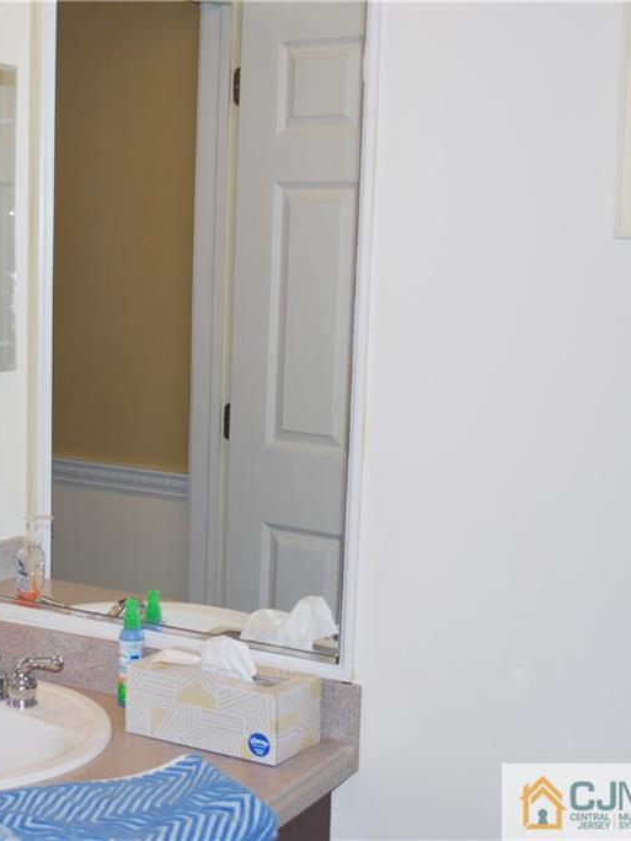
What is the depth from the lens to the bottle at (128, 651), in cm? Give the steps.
Opposite edges: (128, 597), (125, 706)
Actual span across the line of sight ≈ 15.3 cm
Span in pixels = √((128 − 125)² + (706 − 597)²) = 109 px
Focal length ≈ 1470 px
Distance = focal length × actual span ÷ span in pixels = 1470 × 15.3 ÷ 109 = 206.3 cm
